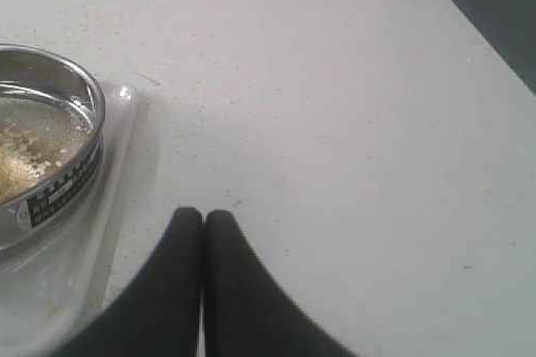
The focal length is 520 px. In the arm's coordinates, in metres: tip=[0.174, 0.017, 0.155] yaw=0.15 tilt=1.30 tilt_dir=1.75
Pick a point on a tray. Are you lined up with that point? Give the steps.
Tray: at (26, 309)
Spot straight below the gripper: below the image
Gap right in the image ≈ -0.114 m
Gap up in the image ≈ 0.099 m
Image right, in the arm's axes = (cos(yaw), sin(yaw)) = (cos(0.15), sin(0.15)) = (0.989, 0.149)
Image up, in the arm's axes = (-sin(yaw), cos(yaw)) = (-0.149, 0.989)
Move = gap right × image right + gap up × image up = -0.114 × (0.989, 0.149) + 0.099 × (-0.149, 0.989) = (-0.127, 0.081) m
Goal = tip + move = (0.174, 0.017) + (-0.127, 0.081) = (0.047, 0.098) m
Length of the move = √((-0.127)² + 0.081²) = 0.151 m
Lined up (within 0.02 m)? 0.151 ≥ 0.02, so no
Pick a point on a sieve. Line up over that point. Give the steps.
Sieve: at (68, 181)
Spot straight below the gripper: below the image
Gap right in the image ≈ -0.097 m
Gap up in the image ≈ 0.168 m
Image right, in the arm's axes = (cos(yaw), sin(yaw)) = (cos(0.15), sin(0.15)) = (0.989, 0.149)
Image up, in the arm's axes = (-sin(yaw), cos(yaw)) = (-0.149, 0.989)
Move = gap right × image right + gap up × image up = -0.097 × (0.989, 0.149) + 0.168 × (-0.149, 0.989) = (-0.121, 0.152) m
Goal = tip + move = (0.174, 0.017) + (-0.121, 0.152) = (0.053, 0.169) m
Length of the move = √((-0.121)² + 0.152²) = 0.194 m
Lined up before the move (within 0.02 m)? 0.194 ≥ 0.02, so no
